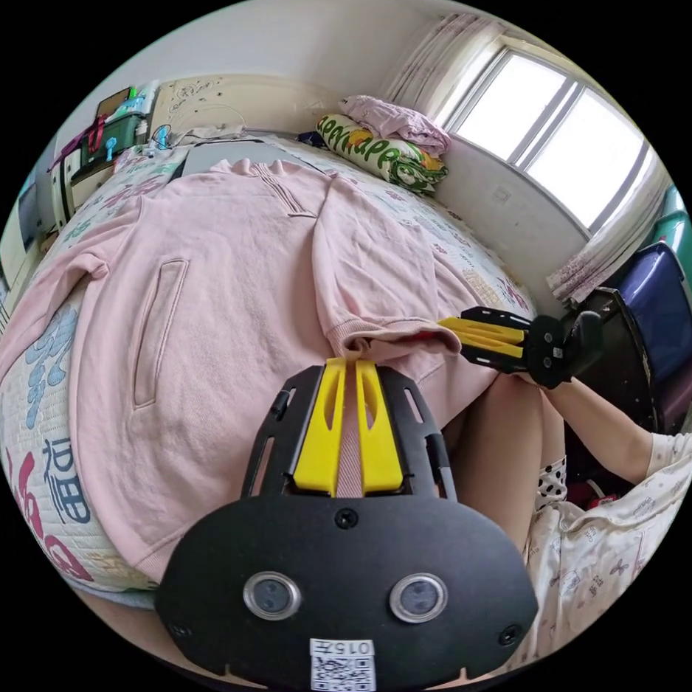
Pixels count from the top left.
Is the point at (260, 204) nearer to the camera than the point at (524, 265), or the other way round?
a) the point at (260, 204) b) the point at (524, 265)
a)
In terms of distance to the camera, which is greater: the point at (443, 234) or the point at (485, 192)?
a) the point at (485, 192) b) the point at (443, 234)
a)
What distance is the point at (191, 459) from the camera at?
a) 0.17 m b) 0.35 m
a)
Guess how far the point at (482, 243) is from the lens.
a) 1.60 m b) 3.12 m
a)
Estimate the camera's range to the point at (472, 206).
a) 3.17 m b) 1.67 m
b)
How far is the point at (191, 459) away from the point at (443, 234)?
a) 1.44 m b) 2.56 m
a)
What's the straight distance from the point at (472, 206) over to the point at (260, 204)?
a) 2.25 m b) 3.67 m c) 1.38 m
a)
